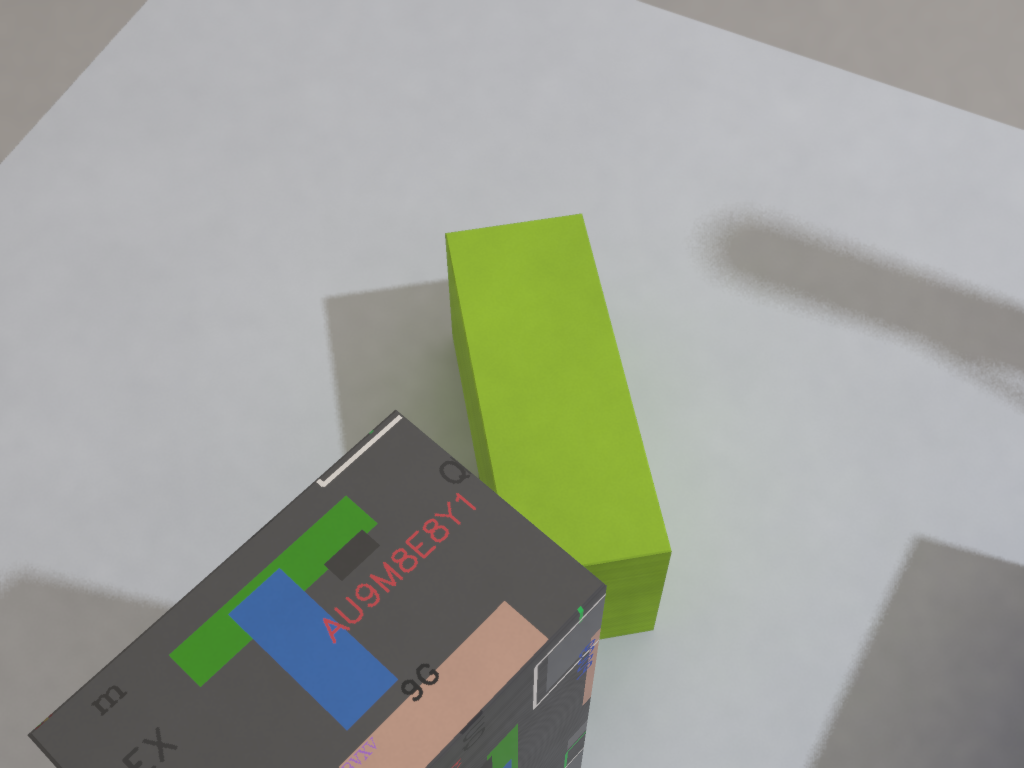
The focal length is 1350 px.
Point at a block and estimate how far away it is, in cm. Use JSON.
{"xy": [557, 405], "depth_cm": 41.5}
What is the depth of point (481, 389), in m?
0.419
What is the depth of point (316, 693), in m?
0.263
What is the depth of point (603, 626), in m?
0.431
